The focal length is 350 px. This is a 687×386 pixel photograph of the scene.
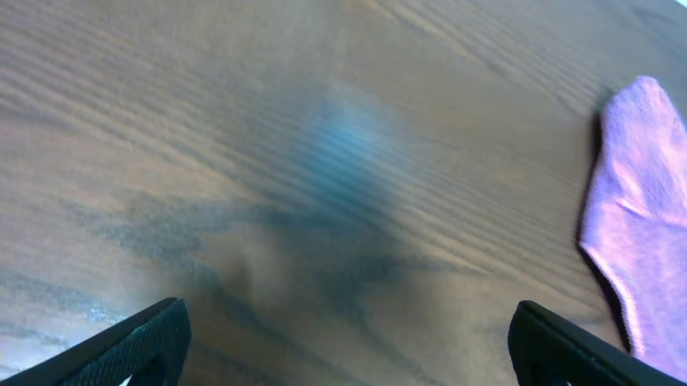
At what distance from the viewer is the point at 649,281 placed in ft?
0.89

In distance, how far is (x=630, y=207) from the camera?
293 millimetres

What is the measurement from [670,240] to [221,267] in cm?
36.7

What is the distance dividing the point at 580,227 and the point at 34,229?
0.34m

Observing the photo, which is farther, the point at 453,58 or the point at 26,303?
the point at 453,58

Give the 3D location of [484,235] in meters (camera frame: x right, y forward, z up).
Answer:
(0.092, 0.232, -0.028)

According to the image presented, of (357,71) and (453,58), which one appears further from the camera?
(453,58)

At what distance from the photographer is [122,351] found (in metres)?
0.07

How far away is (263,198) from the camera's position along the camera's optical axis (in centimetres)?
18.7

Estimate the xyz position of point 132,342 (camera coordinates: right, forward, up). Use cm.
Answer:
(-4.5, 7.3, -3.1)

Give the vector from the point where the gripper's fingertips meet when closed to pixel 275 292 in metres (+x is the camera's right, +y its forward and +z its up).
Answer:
(-0.034, 0.077, -0.015)

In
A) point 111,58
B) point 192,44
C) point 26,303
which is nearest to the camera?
point 26,303

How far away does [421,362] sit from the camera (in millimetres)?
187

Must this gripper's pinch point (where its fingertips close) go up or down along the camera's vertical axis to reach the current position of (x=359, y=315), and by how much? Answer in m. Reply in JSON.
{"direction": "down", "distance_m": 0.031}

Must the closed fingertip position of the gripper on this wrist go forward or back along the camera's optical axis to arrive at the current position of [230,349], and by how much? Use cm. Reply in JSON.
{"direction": "forward", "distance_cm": 6.2}

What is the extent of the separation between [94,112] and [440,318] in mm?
213

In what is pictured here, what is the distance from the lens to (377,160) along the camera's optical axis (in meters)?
0.22

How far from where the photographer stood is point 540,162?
0.28m

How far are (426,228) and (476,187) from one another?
56 mm

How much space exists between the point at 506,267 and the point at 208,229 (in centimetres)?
18.5

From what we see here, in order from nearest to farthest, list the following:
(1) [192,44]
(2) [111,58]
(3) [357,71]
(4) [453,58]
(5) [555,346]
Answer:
(5) [555,346] < (2) [111,58] < (1) [192,44] < (3) [357,71] < (4) [453,58]

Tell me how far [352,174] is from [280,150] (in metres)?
0.04

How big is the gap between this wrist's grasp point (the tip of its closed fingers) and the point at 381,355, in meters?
0.10

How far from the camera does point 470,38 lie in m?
0.30

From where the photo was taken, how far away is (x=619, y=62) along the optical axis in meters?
0.39

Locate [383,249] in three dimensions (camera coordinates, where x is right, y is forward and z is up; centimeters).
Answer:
(2.1, 20.2, -3.2)

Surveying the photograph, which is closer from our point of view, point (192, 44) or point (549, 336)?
point (549, 336)
